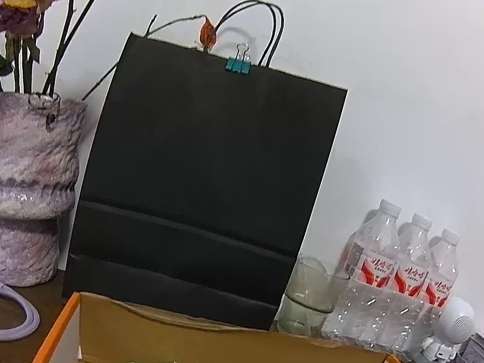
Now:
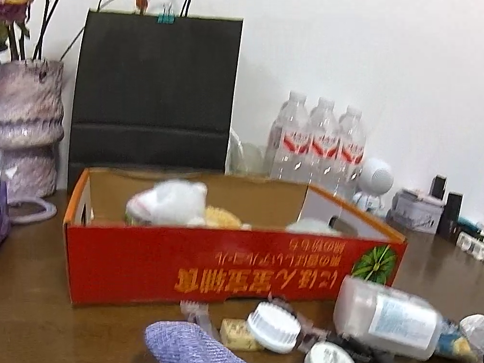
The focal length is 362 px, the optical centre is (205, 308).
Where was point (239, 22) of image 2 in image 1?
[343, 92]
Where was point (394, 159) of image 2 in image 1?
[476, 295]
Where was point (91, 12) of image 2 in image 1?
[133, 37]
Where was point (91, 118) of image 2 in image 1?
[105, 196]
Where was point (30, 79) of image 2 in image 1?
[32, 122]
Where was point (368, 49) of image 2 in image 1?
[478, 154]
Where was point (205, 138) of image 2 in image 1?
[262, 257]
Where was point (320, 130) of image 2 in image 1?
[406, 256]
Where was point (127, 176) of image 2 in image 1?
[134, 312]
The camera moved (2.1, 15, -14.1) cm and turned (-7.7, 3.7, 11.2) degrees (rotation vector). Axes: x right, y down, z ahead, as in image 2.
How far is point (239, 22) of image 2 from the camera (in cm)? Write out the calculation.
Same point in image 1: (343, 92)
Lens distortion: too large to triangulate
Depth by eye ≈ 42.5 cm
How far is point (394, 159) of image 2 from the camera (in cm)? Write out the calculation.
Same point in image 1: (476, 295)
Lens distortion: too large to triangulate
Depth by eye ≈ 69.5 cm
